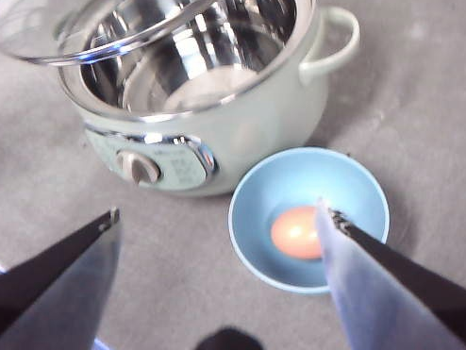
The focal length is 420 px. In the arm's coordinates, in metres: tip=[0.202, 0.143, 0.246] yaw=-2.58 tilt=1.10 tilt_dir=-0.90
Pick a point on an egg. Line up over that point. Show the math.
Egg: at (297, 232)
Going straight down, the gripper lands: below the image
Error right in the image: about 0.023 m
Error up in the image: about 0.097 m
Image right, in the arm's axes = (cos(yaw), sin(yaw)) = (cos(-2.58), sin(-2.58)) = (-0.846, -0.533)
Image up, in the arm's axes = (-sin(yaw), cos(yaw)) = (0.533, -0.846)
Move = error right * image right + error up * image up = 0.023 * (-0.846, -0.533) + 0.097 * (0.533, -0.846) = (0.032, -0.094) m
Target = tip + move = (0.202, 0.143) + (0.032, -0.094) = (0.234, 0.049) m
Distance to move = sqrt(0.032^2 + (-0.094)^2) = 0.099 m
Lined up before the move (within 0.02 m)? 0.099 >= 0.02, so no
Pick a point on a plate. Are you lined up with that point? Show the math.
Plate: at (338, 186)
Going straight down, the gripper lands: below the image
Error right in the image: about 0.061 m
Error up in the image: about 0.139 m
Image right, in the arm's axes = (cos(yaw), sin(yaw)) = (cos(-2.58), sin(-2.58)) = (-0.846, -0.533)
Image up, in the arm's axes = (-sin(yaw), cos(yaw)) = (0.533, -0.846)
Move = error right * image right + error up * image up = 0.061 * (-0.846, -0.533) + 0.139 * (0.533, -0.846) = (0.022, -0.150) m
Target = tip + move = (0.202, 0.143) + (0.022, -0.150) = (0.224, -0.007) m
Distance to move = sqrt(0.022^2 + (-0.150)^2) = 0.152 m
Lined up (within 0.02 m)? 0.152 >= 0.02, so no
